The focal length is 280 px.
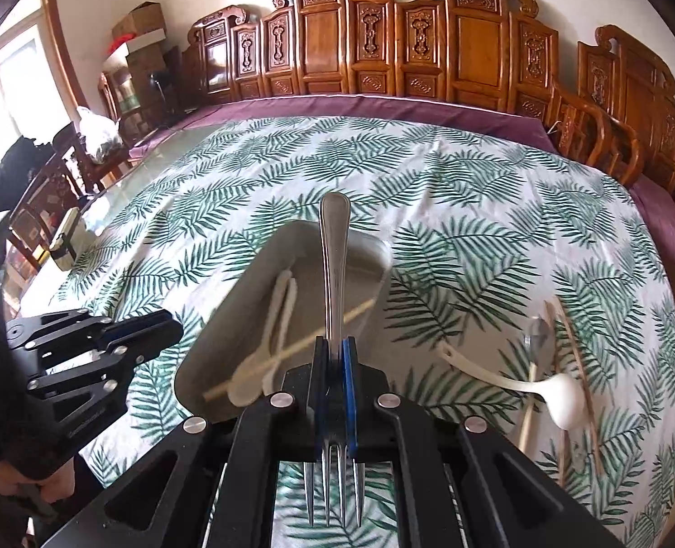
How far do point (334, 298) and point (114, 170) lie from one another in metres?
1.889

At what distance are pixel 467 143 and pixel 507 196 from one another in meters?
0.179

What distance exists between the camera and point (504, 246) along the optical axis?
0.297 metres

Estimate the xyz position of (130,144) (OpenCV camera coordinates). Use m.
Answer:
(-1.236, -0.784, 1.191)

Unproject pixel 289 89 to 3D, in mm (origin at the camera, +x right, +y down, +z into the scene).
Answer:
(-241, -943, 1184)

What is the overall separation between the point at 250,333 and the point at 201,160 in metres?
0.497

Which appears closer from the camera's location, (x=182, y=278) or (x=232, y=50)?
(x=182, y=278)

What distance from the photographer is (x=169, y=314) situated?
0.546 ft

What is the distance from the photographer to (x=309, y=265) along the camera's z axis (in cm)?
30.8

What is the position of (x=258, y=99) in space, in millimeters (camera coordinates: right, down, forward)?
(-419, -934, 1236)

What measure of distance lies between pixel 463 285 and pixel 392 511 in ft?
0.739

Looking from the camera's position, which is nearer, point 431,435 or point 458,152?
point 431,435

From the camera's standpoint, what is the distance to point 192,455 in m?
0.053

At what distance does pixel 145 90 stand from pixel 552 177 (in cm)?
206.6

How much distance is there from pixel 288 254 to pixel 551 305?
0.980ft

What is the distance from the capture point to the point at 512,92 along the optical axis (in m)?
0.782

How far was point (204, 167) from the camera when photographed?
1.732 ft

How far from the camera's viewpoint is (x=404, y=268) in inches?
11.66

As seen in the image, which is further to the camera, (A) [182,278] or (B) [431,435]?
(A) [182,278]

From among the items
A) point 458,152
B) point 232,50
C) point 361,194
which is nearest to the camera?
point 361,194

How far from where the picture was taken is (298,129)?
1.876 ft

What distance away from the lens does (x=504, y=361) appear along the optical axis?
8.46 inches

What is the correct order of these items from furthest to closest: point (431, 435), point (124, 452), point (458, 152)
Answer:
1. point (458, 152)
2. point (124, 452)
3. point (431, 435)
